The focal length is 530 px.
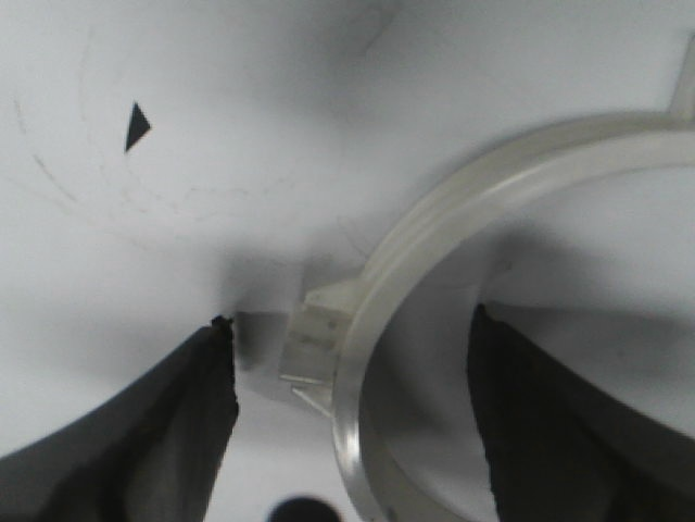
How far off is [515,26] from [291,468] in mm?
117

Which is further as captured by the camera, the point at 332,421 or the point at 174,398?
the point at 332,421

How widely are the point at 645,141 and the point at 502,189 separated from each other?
0.026 metres

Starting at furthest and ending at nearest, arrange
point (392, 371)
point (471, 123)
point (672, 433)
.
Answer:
point (392, 371), point (471, 123), point (672, 433)

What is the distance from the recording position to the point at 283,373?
0.378 ft

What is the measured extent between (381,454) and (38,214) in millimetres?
97

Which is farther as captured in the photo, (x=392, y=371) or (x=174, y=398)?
(x=392, y=371)

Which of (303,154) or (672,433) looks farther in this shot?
(303,154)

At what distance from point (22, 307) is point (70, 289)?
0.53 inches

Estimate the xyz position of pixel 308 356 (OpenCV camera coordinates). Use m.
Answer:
(-0.008, 0.025, 0.114)

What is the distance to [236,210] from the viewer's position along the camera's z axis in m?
0.117

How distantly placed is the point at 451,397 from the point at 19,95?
0.385 ft

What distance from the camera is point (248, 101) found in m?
0.109

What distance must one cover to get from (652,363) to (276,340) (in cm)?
8.8

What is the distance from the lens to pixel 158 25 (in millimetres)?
105

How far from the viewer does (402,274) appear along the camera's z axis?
105mm

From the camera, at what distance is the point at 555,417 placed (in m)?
0.083

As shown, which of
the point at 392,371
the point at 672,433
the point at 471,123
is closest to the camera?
the point at 672,433

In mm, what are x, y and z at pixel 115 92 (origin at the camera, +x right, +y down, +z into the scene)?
(-47, -29, 109)

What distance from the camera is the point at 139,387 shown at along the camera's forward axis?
89mm

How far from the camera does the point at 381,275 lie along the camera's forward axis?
10.8cm

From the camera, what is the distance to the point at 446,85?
0.106 meters

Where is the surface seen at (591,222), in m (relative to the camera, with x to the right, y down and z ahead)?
(0.051, -0.003, 0.114)
